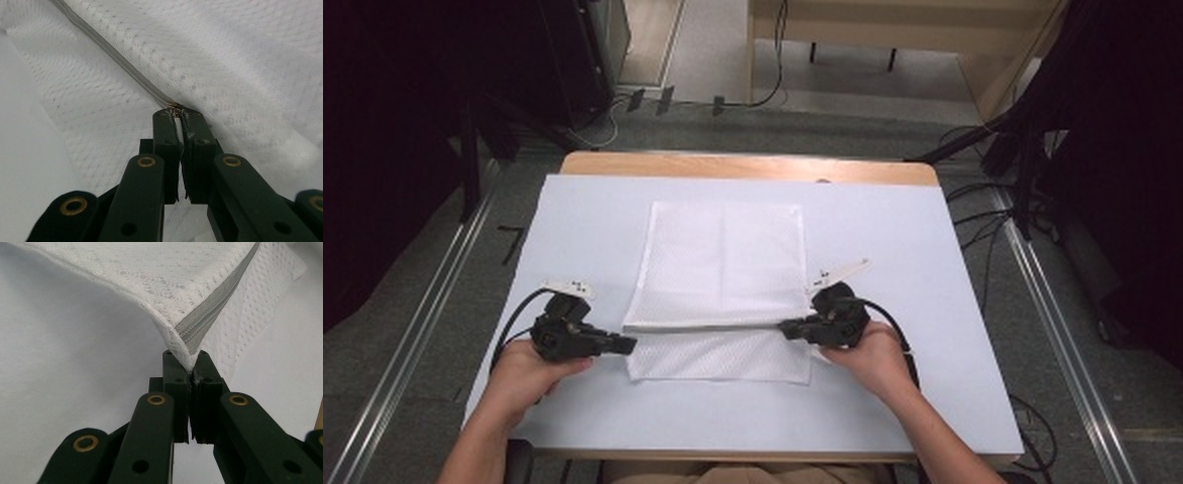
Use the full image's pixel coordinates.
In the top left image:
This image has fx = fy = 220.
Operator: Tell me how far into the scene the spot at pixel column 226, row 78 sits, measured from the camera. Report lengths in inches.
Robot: 4.8 in
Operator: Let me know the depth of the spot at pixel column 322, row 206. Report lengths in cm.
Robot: 5.6 cm
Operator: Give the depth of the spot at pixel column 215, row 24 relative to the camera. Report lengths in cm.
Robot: 15.5 cm
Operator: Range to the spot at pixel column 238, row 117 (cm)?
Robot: 9.5 cm
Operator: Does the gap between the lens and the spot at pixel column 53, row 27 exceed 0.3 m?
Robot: No
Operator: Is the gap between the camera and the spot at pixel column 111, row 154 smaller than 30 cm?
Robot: Yes
